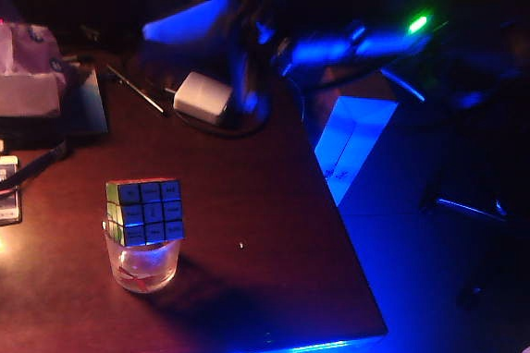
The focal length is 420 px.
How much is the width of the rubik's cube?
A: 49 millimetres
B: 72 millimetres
B: 72 millimetres
